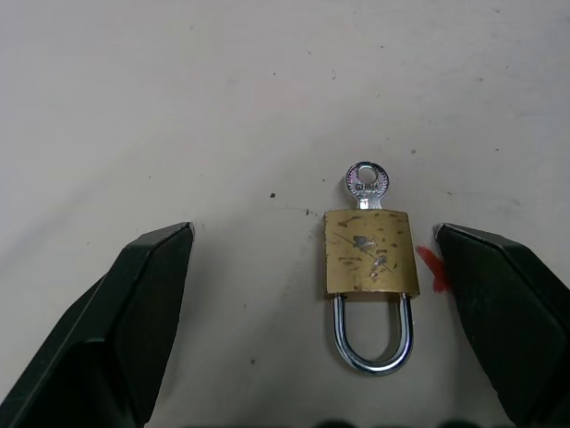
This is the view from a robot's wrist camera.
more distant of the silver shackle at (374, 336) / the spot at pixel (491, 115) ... The spot at pixel (491, 115).
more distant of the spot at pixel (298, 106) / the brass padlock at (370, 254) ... The spot at pixel (298, 106).
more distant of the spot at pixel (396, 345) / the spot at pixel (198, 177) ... The spot at pixel (198, 177).
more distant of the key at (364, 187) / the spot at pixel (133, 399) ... The key at (364, 187).
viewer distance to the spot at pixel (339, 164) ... 11.2 cm.
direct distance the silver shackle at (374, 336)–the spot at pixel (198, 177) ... 6.7 cm.
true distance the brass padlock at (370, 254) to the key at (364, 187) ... 2.2 cm.
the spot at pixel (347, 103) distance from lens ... 12.2 cm.
